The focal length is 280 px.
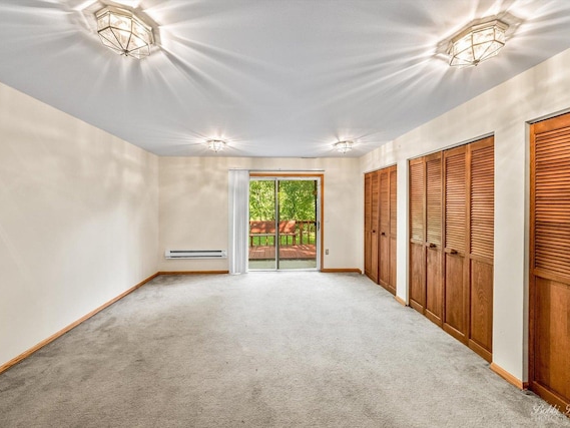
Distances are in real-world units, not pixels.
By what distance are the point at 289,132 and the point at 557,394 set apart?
331 centimetres

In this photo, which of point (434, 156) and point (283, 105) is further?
point (434, 156)

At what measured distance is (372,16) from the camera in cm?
142

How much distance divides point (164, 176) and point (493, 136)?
4965mm

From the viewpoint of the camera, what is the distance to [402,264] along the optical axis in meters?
3.90

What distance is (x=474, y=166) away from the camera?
2652 millimetres

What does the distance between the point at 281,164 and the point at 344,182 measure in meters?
1.29

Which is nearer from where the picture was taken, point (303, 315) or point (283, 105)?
point (283, 105)

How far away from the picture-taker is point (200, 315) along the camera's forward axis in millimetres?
3367

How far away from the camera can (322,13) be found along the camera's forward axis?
1385mm

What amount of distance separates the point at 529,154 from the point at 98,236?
14.3ft

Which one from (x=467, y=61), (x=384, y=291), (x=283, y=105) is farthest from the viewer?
(x=384, y=291)

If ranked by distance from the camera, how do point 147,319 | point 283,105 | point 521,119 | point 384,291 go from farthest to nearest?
point 384,291, point 147,319, point 283,105, point 521,119

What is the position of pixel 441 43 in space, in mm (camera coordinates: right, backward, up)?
(920, -1688, 1008)

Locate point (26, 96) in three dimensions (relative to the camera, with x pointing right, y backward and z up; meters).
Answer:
(-2.31, -2.38, 1.04)

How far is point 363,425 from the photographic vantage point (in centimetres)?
171

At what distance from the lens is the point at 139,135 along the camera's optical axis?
147 inches

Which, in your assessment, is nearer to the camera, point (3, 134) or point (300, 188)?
point (3, 134)

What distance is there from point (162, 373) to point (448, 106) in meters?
3.50

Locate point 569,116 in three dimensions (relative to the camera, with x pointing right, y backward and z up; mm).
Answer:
(1801, -1848, 617)

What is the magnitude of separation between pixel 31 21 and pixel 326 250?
501cm

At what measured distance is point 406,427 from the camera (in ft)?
5.58

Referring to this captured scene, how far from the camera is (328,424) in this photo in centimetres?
171
